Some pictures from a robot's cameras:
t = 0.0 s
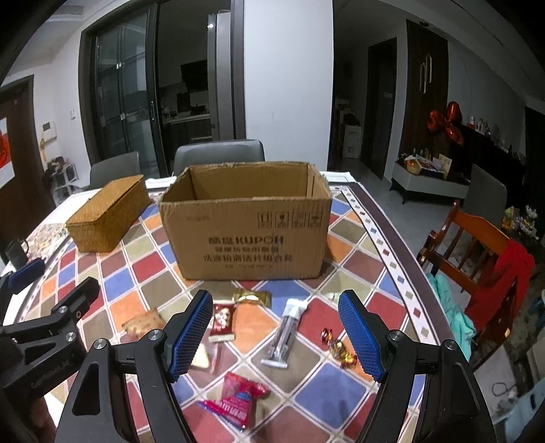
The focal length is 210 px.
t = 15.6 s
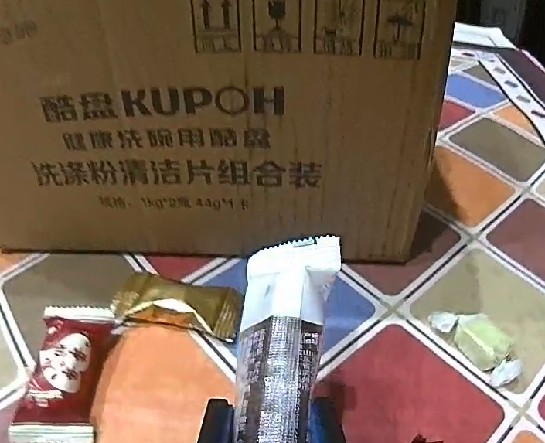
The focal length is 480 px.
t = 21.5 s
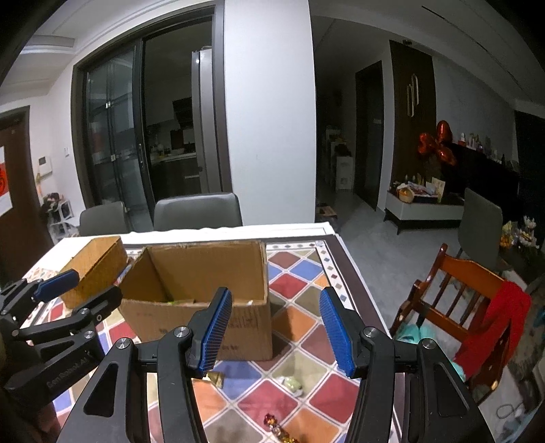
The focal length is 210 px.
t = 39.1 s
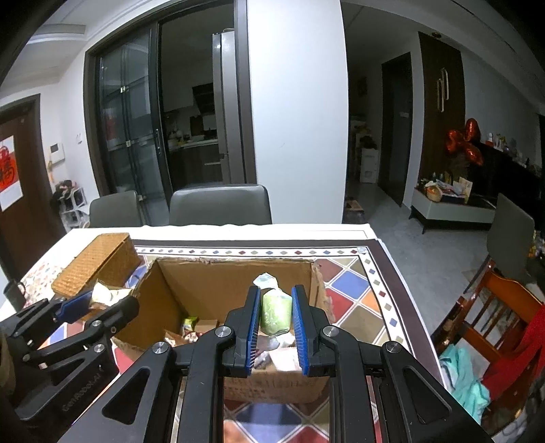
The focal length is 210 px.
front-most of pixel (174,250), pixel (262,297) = pixel (262,297)
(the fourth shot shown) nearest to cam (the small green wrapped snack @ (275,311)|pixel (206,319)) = small green wrapped snack @ (275,311)
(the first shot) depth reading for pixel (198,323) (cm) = 9
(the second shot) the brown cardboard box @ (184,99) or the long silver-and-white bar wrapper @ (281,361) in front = long silver-and-white bar wrapper
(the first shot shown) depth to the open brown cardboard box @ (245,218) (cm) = 26
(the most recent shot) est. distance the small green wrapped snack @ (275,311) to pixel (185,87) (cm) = 386
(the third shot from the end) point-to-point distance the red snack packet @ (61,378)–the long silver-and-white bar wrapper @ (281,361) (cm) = 10
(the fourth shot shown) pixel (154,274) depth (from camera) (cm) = 26
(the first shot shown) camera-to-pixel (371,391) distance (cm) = 19
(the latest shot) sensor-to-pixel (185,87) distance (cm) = 263
